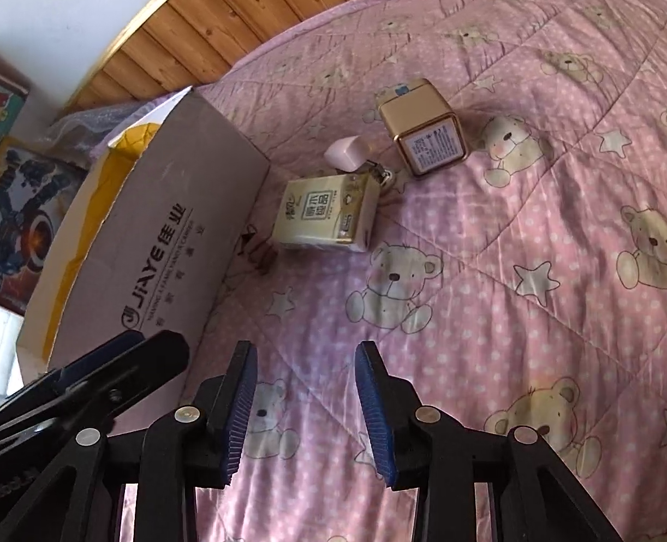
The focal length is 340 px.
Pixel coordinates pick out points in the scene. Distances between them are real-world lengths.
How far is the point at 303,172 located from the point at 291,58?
28.0cm

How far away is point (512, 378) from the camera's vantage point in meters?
0.15

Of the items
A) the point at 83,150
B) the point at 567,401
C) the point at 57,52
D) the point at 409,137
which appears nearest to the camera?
the point at 567,401

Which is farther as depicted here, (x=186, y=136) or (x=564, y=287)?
(x=186, y=136)

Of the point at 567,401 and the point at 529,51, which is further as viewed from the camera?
the point at 529,51

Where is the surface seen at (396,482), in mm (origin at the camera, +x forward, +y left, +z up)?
(68, -16, -50)

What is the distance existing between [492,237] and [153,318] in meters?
0.25

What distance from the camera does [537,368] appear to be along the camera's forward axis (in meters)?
0.14

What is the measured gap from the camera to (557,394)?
0.437 ft

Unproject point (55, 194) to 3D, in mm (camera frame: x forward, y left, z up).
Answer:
(656, 737, 203)

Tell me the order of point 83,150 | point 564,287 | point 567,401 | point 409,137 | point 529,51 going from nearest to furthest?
point 567,401
point 564,287
point 409,137
point 529,51
point 83,150

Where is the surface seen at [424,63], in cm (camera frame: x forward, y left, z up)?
(28.9, -9.9, 21.1)

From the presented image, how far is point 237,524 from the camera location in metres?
0.18

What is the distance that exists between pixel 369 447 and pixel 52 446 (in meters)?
0.16

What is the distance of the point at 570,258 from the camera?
0.16 metres

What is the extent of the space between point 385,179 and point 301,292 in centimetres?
10.5

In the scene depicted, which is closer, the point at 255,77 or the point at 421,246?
the point at 421,246

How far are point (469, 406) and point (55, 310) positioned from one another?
454 mm

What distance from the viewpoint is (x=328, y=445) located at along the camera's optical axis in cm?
18.1

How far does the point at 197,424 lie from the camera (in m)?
0.07

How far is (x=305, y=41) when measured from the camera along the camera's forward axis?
1.488 feet

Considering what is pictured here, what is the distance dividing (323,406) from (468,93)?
268 mm

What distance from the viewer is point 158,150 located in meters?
0.22
